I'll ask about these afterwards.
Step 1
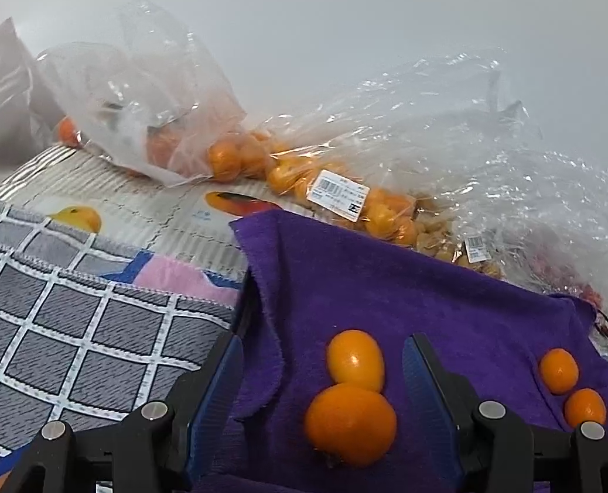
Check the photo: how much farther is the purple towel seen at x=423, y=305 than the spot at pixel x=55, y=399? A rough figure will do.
0.15 metres
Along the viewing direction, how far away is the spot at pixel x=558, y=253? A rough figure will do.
0.33 metres
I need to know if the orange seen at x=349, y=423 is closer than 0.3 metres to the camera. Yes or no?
yes
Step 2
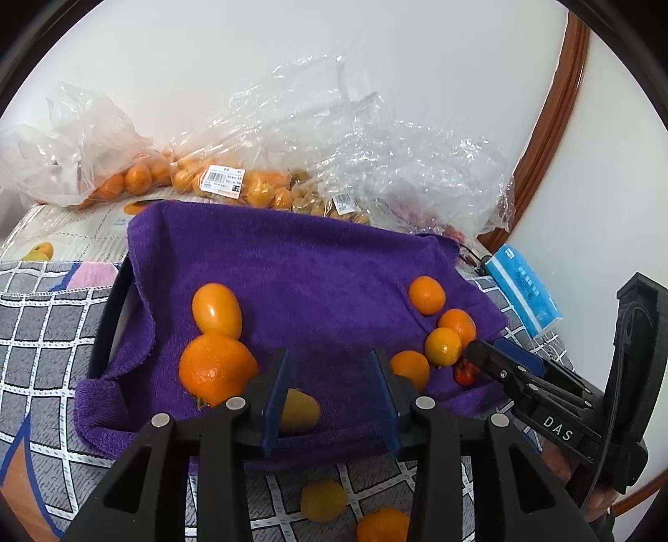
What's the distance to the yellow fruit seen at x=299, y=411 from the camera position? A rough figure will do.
0.12 metres
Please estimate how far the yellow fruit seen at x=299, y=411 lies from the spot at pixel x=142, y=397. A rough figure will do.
0.09 metres
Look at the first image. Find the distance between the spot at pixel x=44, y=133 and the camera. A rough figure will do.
0.38 metres
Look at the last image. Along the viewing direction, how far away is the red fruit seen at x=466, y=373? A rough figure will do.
0.19 metres
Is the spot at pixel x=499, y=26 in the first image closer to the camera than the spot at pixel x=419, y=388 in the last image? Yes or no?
no
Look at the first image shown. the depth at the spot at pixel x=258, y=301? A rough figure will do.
0.21 metres
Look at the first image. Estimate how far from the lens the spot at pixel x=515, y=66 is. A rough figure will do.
0.35 metres
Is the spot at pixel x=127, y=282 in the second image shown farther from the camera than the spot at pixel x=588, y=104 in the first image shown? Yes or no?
no
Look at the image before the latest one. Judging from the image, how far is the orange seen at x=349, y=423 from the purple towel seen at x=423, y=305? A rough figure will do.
0.17 metres
